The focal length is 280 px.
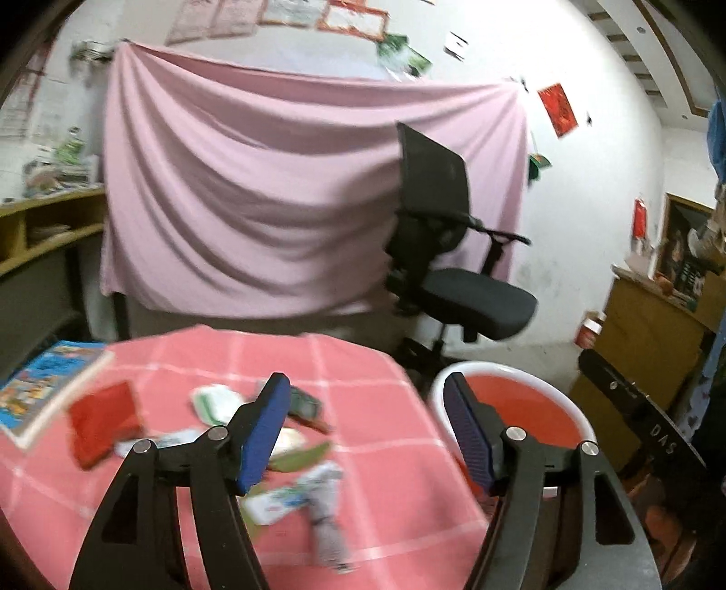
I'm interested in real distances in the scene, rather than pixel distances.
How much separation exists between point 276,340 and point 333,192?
2.409 ft

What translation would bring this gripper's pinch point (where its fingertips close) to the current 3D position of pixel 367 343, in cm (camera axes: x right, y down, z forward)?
(1.4, 14.0, 117.8)

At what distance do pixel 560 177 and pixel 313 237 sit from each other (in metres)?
1.48

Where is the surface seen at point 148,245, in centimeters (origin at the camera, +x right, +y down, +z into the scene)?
(-77.2, -21.8, 76.0)

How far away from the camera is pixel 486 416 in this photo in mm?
79

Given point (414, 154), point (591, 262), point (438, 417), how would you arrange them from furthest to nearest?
point (591, 262) > point (414, 154) > point (438, 417)

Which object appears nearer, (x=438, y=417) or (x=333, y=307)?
(x=438, y=417)

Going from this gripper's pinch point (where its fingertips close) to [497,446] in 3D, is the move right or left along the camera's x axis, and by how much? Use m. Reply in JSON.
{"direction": "right", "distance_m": 0.038}

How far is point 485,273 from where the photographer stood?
1071 millimetres

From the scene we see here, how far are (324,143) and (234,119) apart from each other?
13.78 inches

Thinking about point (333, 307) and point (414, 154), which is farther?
point (333, 307)

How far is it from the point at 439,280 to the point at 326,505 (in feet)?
2.53

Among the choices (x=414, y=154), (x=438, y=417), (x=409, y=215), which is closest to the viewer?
(x=438, y=417)

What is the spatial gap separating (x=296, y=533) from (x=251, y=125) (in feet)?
3.51

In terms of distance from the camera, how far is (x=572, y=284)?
1.61 meters

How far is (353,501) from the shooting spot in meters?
0.17

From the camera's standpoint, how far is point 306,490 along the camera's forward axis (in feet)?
0.55

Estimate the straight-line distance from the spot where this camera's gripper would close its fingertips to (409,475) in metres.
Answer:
0.14

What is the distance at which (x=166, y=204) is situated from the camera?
0.75 m

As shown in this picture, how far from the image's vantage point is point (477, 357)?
1.45m

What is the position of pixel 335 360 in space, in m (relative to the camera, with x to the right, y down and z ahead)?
(-0.038, 0.069, 0.351)

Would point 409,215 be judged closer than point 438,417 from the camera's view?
No

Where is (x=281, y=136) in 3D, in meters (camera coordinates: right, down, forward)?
(-0.295, -0.599, 0.824)

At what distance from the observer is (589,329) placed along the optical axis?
1.80m

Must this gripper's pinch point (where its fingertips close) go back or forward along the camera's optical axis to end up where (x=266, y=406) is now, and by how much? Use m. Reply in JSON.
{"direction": "back", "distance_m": 0.046}

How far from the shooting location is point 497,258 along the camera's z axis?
40.63 inches

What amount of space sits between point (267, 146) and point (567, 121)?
1743 millimetres
